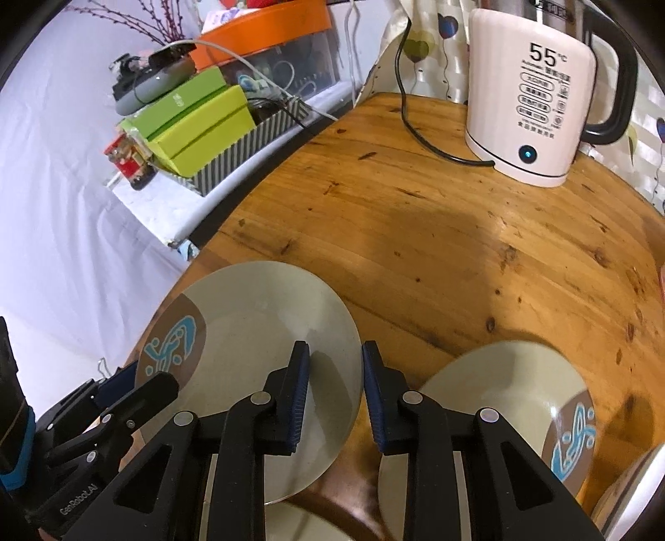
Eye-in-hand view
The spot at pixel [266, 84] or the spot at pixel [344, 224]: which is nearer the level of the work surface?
The spot at pixel [344, 224].
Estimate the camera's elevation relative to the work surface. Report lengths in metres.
Around 0.165 meters.
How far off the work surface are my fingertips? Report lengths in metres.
Around 0.037 meters.
